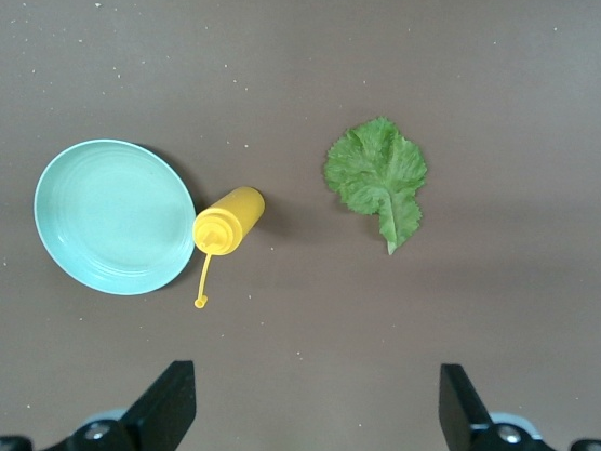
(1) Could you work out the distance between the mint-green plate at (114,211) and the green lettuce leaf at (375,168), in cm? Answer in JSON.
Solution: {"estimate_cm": 33.7}
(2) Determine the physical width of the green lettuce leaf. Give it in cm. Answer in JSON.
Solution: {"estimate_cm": 14.3}
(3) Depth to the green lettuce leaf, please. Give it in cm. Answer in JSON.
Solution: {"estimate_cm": 51.9}
